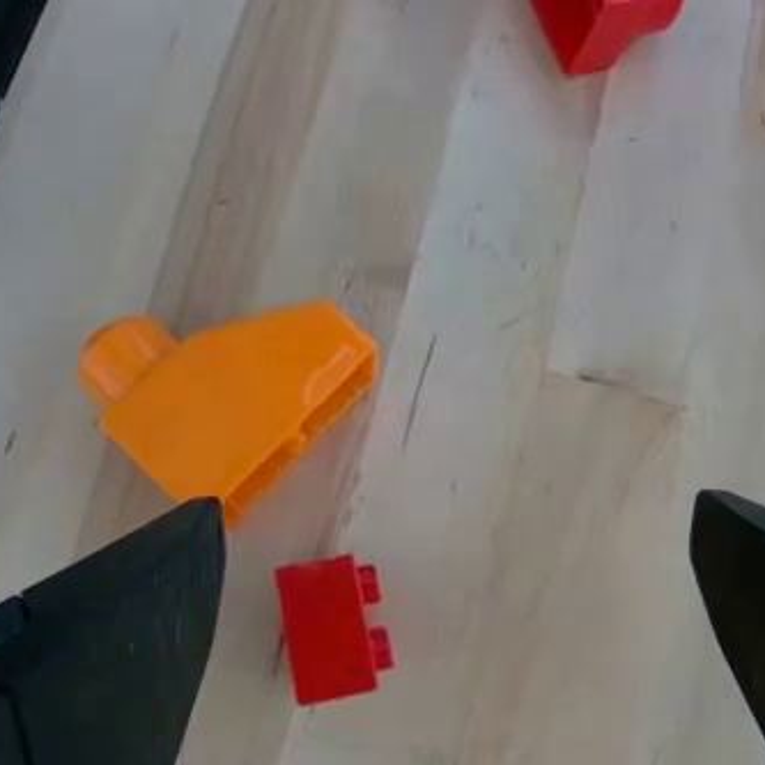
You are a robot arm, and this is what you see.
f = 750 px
Calling sorted(objects, key=lambda o: o.y) on pixel coordinates with y pointing down, which is first, the small red block at pixel [341, 651] or the orange toy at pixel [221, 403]?
the orange toy
In the camera image, which way should you move to go from the small red block at pixel [341, 651] toward the orange toy, left or right?
left
After a horizontal mirror of the image, is the orange toy found to the left or right of the small red block at pixel [341, 651]?
right
If you spun the picture half a turn, which of the orange toy or the small red block at pixel [341, 651] would sit lower in the frame?
the orange toy
